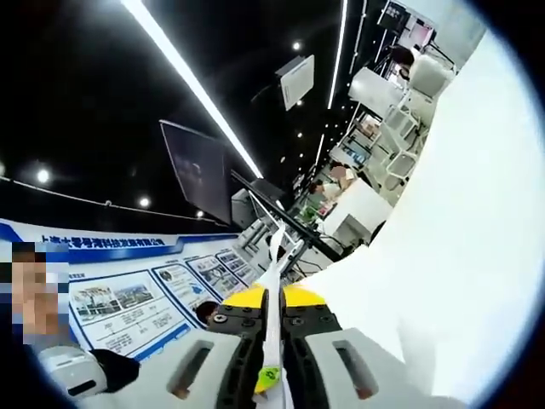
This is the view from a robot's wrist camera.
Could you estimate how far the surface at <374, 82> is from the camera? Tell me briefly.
About 14.5 ft.
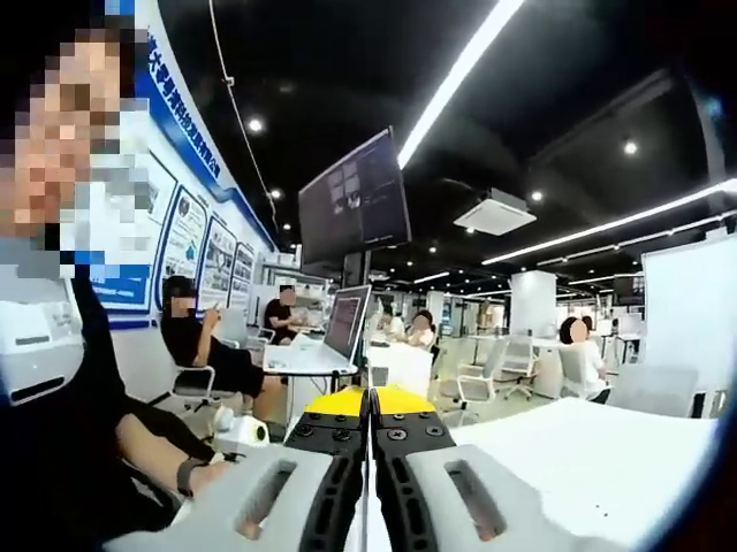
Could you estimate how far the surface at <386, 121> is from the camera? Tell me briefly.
About 6.9 ft.
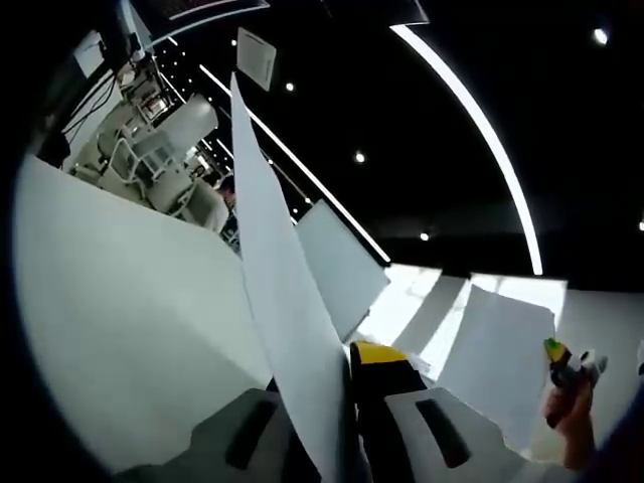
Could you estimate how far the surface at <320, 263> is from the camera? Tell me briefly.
About 4.6 ft.
